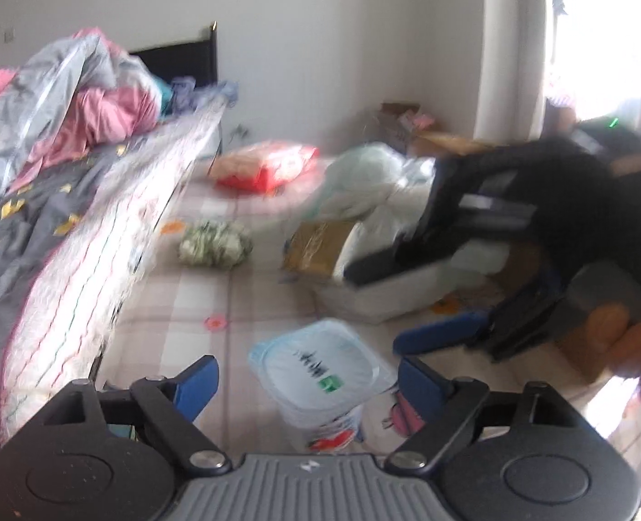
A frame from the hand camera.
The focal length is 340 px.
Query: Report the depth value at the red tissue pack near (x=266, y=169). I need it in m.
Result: Around 0.53 m.
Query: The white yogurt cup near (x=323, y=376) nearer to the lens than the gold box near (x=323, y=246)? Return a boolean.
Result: true
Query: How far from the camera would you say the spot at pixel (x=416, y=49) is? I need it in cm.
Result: 186 cm from the camera.
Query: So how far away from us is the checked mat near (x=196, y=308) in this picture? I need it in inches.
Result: 12 in from the camera.
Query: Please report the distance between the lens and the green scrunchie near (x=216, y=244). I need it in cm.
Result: It's about 34 cm away.
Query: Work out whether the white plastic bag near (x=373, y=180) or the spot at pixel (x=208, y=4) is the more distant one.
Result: The spot at pixel (x=208, y=4), by depth.
